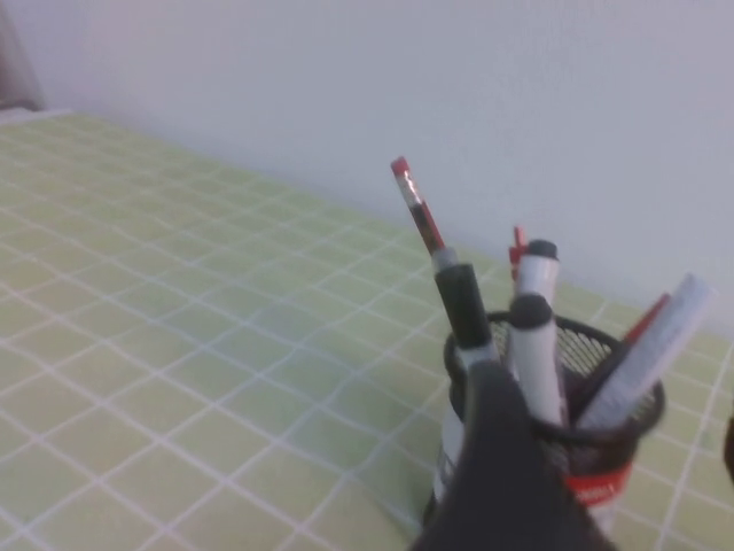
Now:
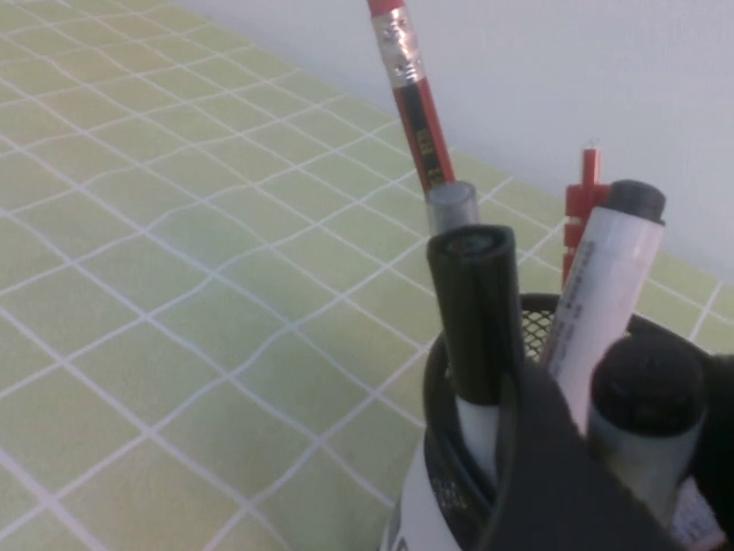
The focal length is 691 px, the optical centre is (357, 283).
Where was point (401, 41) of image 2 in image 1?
[410, 186]
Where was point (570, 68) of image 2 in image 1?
[531, 180]
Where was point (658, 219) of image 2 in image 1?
[555, 257]
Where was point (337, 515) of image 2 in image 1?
[403, 478]
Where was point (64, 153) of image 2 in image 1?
[181, 278]
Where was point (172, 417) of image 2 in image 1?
[289, 431]
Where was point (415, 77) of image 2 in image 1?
[419, 201]
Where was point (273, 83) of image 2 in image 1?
[314, 214]
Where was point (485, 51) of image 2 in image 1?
[468, 174]
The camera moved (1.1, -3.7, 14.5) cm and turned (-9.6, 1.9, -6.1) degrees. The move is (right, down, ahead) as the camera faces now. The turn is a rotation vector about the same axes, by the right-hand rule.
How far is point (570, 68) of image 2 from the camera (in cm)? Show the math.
In image 1: (531, 180)
Lens distortion: small
With the camera's turn undone = (531, 180) rotated by (9.6, -1.9, 6.1) degrees = (529, 78)
Disparity in x = 529 - 570 = -41 px
Pixels from centre = 529 - 357 = 172 px
Depth = (focal length * move right - pixels from centre * move ahead) / disparity = (691 * 1.1 - 172 * 14.5) / (-41) = (760.1 - 2494) / (-41) = -1733.9 / (-41) = 42.3 cm
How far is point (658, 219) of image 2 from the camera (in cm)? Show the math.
In image 1: (555, 257)
Lens distortion: small
With the camera's turn undone = (555, 257) rotated by (9.6, -1.9, 6.1) degrees = (542, 161)
Disparity in x = 542 - 658 = -116 px
Pixels from centre = 542 - 357 = 185 px
Depth = (focal length * move right - pixels from centre * move ahead) / disparity = (691 * 1.1 - 185 * 14.5) / (-116) = (760.1 - 2682.5) / (-116) = -1922.4 / (-116) = 16.6 cm
